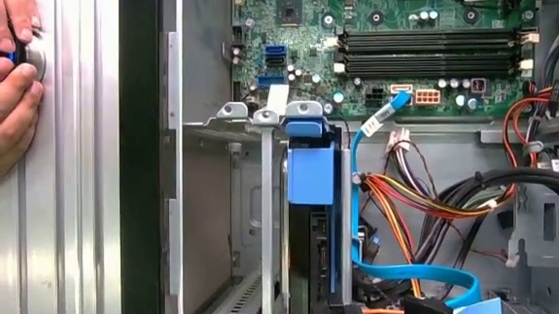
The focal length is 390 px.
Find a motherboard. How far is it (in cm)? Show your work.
Location: (348, 19)
Endpoints: (233, 27), (535, 27)
Size in pixels = 535 - 233 = 302 px
Actual size ~ 24.3 cm
Depth = focal length * actual size / size in pixels = 390 * 24.3 / 302 = 31.4 cm
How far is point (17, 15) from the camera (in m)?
0.341
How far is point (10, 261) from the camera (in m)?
0.374
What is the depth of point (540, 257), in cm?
26.7
